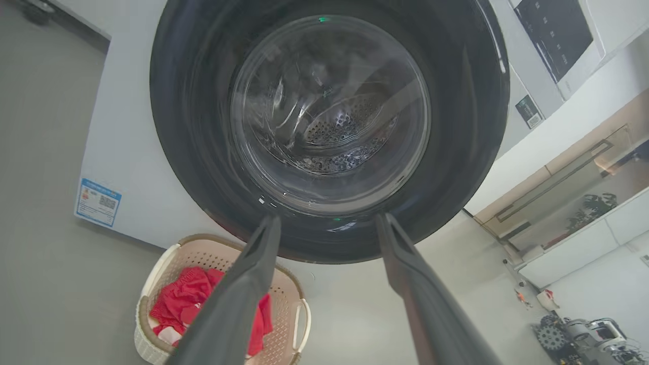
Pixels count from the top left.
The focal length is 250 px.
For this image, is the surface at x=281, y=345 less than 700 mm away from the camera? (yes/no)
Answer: Yes.
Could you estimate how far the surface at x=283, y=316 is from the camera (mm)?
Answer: 457
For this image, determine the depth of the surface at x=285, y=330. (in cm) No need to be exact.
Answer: 43
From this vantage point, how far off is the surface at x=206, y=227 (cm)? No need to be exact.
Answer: 44
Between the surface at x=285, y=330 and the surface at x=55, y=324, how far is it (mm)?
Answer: 346
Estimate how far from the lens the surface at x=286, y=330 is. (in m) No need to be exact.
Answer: 0.43
